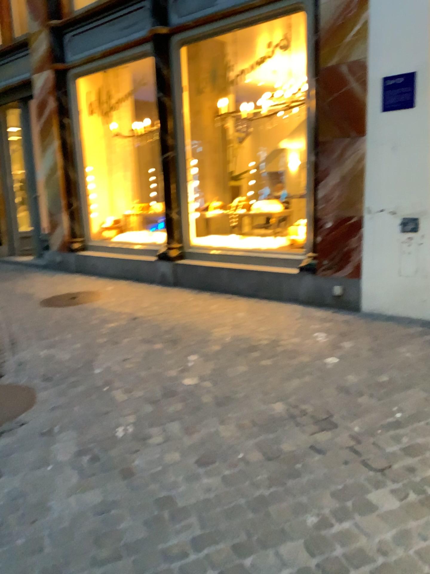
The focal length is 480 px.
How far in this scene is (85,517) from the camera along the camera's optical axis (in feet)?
6.22

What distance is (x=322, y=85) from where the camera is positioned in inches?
174

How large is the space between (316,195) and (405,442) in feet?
9.99

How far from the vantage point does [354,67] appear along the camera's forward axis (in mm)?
4191

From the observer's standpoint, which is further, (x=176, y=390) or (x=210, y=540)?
(x=176, y=390)

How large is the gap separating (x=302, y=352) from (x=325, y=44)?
2.81 m

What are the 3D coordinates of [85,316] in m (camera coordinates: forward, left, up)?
(4.80, 1.29, -0.36)

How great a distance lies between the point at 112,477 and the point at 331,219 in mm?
3303

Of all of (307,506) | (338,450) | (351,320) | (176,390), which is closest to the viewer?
(307,506)

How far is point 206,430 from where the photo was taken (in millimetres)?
2494

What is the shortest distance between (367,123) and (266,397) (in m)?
2.68

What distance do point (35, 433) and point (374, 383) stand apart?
199 cm

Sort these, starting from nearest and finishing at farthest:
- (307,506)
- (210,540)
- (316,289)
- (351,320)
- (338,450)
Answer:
(210,540) < (307,506) < (338,450) < (351,320) < (316,289)

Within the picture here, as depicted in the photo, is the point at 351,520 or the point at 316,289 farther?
the point at 316,289

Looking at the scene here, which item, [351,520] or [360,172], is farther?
[360,172]

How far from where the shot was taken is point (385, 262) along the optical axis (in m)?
4.30

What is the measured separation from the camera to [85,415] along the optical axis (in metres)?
2.77

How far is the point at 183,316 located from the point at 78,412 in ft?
6.29

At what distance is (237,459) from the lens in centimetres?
221

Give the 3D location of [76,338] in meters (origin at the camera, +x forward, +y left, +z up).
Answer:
(4.16, 1.20, -0.50)

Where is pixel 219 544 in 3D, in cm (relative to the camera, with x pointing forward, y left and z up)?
(171, -2, -94)

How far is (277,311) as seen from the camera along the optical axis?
4578 millimetres

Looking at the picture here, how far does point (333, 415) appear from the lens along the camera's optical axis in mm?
2578
